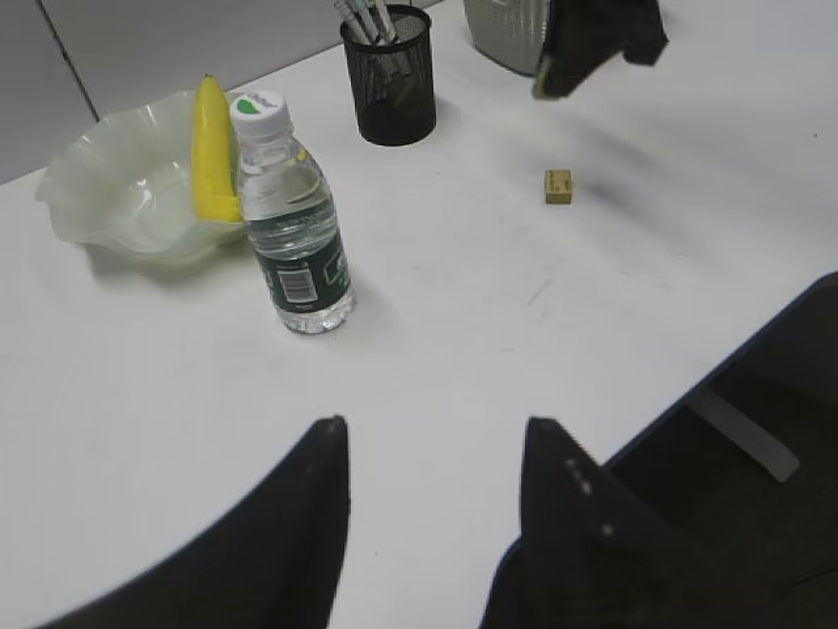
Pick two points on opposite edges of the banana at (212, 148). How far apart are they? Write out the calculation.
True size ~ 3.1 cm
Opposite edges: (193, 151), (229, 147)
Apparent size = sqrt((229 - 193)**2 + (151 - 147)**2) = 36 px
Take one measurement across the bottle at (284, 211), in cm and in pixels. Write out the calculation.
True size ~ 5.5 cm
Opposite edges: (245, 221), (333, 201)
Apparent size = sqrt((333 - 245)**2 + (221 - 201)**2) = 90 px
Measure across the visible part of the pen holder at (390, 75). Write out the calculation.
True size ~ 7.4 cm
Opposite edges: (350, 78), (431, 73)
Apparent size = sqrt((431 - 350)**2 + (78 - 73)**2) = 81 px
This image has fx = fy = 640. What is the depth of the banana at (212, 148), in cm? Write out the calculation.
Distance from the camera = focal length * true size / apparent size = 640 * 3.1 / 36 = 55.1 cm
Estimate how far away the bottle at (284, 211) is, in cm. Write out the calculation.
Distance from the camera = focal length * true size / apparent size = 640 * 5.5 / 90 = 39.1 cm
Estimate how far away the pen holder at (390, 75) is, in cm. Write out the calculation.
Distance from the camera = focal length * true size / apparent size = 640 * 7.4 / 81 = 58.5 cm
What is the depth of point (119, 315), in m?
0.497
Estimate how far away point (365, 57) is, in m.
0.559
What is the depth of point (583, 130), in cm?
61.0
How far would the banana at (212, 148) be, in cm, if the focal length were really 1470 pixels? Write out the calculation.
Distance from the camera = focal length * true size / apparent size = 1470 * 3.1 / 36 = 126.6 cm
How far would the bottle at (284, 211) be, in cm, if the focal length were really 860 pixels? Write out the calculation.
Distance from the camera = focal length * true size / apparent size = 860 * 5.5 / 90 = 52.6 cm
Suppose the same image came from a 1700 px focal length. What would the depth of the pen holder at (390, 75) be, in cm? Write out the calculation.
Distance from the camera = focal length * true size / apparent size = 1700 * 7.4 / 81 = 155.3 cm
